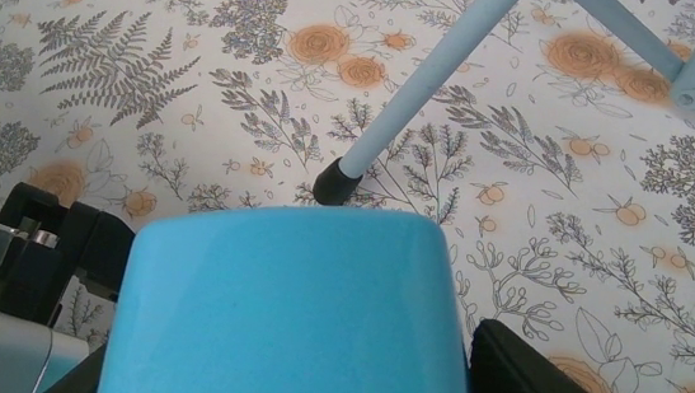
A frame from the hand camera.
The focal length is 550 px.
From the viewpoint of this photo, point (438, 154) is 32 centimetres away.
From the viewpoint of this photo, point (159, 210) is 30 centimetres away.
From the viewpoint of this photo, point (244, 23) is 39 centimetres away.
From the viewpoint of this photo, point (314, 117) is 34 centimetres away.
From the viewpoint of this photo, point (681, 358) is 25 centimetres away.
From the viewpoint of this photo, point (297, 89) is 35 centimetres away.
